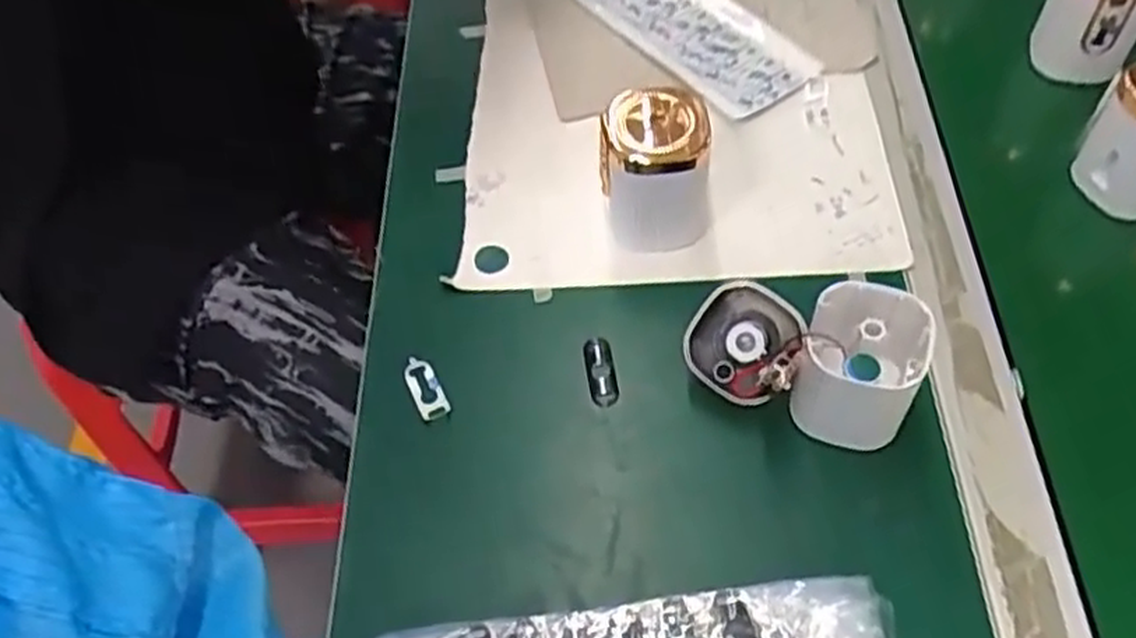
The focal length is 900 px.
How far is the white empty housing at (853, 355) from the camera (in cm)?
42.6
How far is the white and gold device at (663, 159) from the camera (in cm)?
49.0
